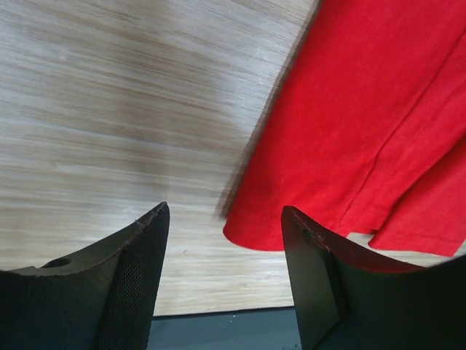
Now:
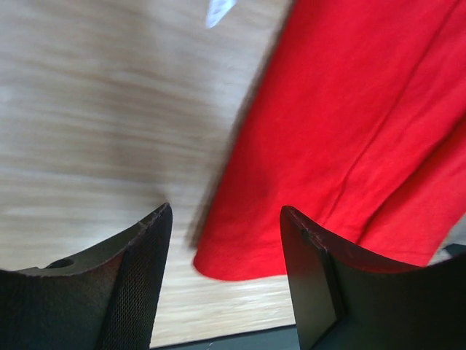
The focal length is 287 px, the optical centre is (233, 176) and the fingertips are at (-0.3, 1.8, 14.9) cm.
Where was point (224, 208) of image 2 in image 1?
[256, 177]
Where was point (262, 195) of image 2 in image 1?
[295, 166]
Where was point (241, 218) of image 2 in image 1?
[273, 187]
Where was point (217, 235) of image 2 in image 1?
[248, 204]
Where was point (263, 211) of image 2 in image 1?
[295, 182]
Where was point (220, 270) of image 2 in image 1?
[251, 239]
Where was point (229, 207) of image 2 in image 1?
[262, 176]
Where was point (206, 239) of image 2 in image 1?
[237, 208]
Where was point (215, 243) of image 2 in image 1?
[247, 212]
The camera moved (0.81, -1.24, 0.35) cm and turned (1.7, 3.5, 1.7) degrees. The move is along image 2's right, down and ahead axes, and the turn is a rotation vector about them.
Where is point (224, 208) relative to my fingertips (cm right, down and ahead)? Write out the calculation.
Match in image 1: (256, 177)
Lens distortion: small
Corrected for the turn = (256, 177) rotated by (-1.7, -3.5, -1.7) degrees = (239, 185)
Disparity in y = 185 - 208 = -23 px
Pixels from centre = 185 - 176 = 9 px
Depth = (focal length * move down - pixels from centre * move ahead) / disparity = (287 * (-1.24) - 9 * 0.35) / (-23) = (-355.88 - 3.15) / (-23) = -359.03 / (-23) = 15.6 cm
Right of the camera = (x - centre x) * depth / focal length = (224 - 233) * 15.6 / 287 = -0.5 cm
Down from the camera = (y - centre y) * depth / focal length = (208 - 176) * 15.6 / 287 = 1.7 cm
From the fingertips = (right, down, depth) - fingertips = (-0.5, 1.7, 15.6) - (-0.3, 1.8, 14.9) = (-0.2, -0.1, 0.7) cm
Between the fingers? maybe
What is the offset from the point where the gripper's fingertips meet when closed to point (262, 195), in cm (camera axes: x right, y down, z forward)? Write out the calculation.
Match in image 1: (295, 166)
Lens distortion: small
Corrected for the turn = (295, 166) rotated by (-1.7, -3.5, -1.7) degrees = (277, 173)
Disparity in y = 173 - 195 = -22 px
Pixels from centre = 173 - 176 = -3 px
Depth = (focal length * move down - pixels from centre * move ahead) / disparity = (287 * (-1.24) - (-3) * 0.35) / (-22) = (-355.88 - (-1.05)) / (-22) = -354.83 / (-22) = 16.1 cm
Right of the camera = (x - centre x) * depth / focal length = (262 - 233) * 16.1 / 287 = 1.6 cm
Down from the camera = (y - centre y) * depth / focal length = (195 - 176) * 16.1 / 287 = 1.1 cm
From the fingertips = (right, down, depth) - fingertips = (1.6, 1.1, 16.1) - (-0.3, 1.8, 14.9) = (1.9, -0.7, 1.2) cm
Between the fingers? maybe
